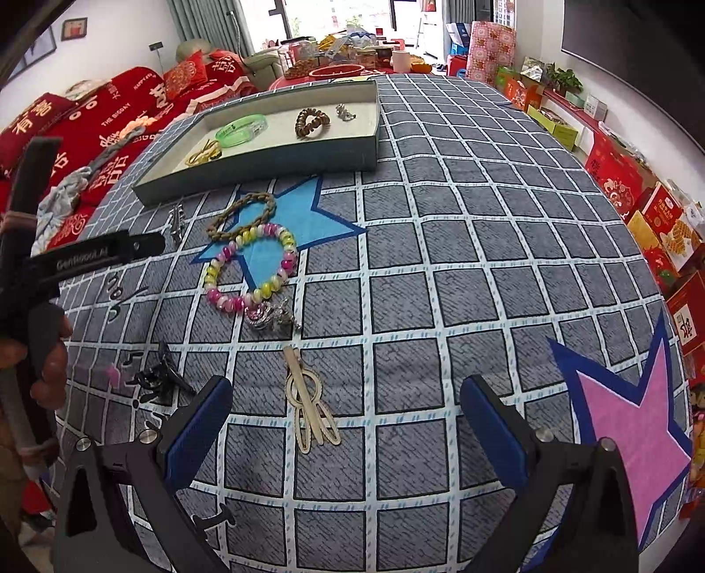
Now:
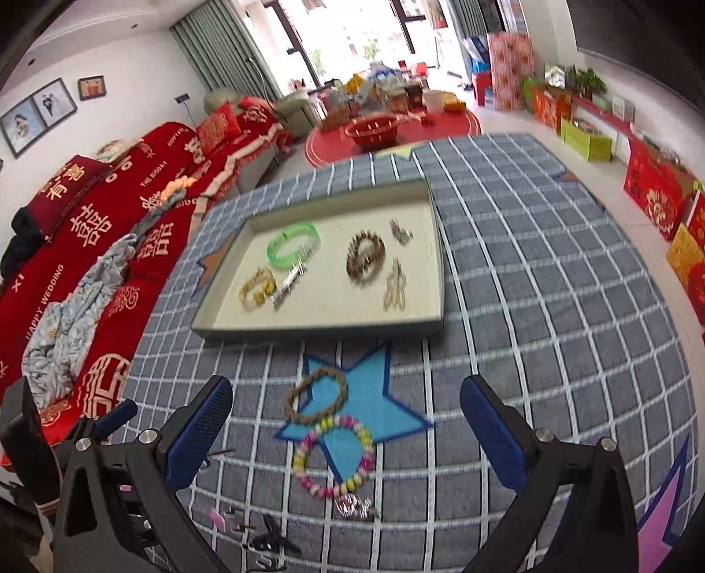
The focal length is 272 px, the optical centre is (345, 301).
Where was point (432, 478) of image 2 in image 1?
[366, 280]
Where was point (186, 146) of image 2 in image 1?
[151, 91]
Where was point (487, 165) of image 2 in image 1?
[435, 89]
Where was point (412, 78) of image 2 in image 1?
[385, 43]
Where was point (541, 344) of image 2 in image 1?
[477, 184]
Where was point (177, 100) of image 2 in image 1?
[151, 48]
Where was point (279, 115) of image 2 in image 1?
[247, 69]
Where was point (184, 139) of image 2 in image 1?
[151, 84]
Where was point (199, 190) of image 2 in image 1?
[158, 128]
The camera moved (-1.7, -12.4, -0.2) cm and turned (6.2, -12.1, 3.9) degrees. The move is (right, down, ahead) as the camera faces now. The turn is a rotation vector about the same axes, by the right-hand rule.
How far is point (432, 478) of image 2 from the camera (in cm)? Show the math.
In image 1: (366, 280)
Lens distortion: too large to triangulate
Depth ≈ 15.7 cm
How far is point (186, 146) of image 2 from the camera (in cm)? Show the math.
In image 1: (151, 91)
Lens distortion: too large to triangulate
Depth ≈ 165.5 cm
